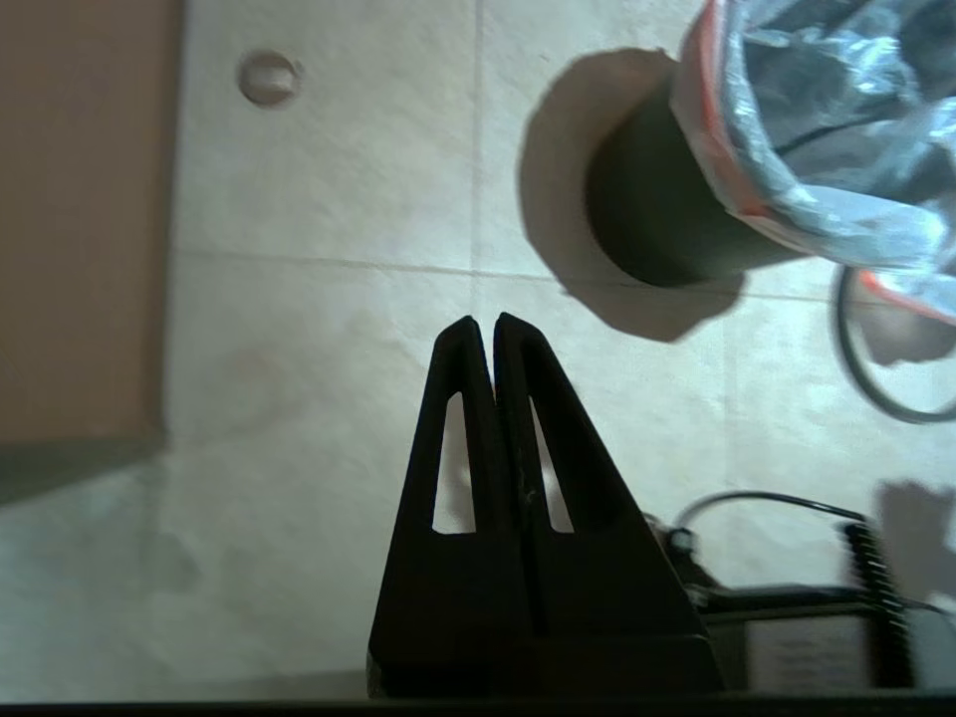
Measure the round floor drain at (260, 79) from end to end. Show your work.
Actual span: about 6.1 cm
Edge pixels: (239, 79), (300, 79)
Apparent span = 300 - 239 = 61 px
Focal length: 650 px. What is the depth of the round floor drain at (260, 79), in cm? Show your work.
Depth = focal length * actual span / apparent span = 650 * 6.1 / 61 = 65.0 cm
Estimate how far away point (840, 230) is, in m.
0.447
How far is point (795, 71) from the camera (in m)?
0.587
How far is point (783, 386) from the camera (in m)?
0.762
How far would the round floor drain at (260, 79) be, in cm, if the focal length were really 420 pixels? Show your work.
Depth = focal length * actual span / apparent span = 420 * 6.1 / 61 = 42.0 cm
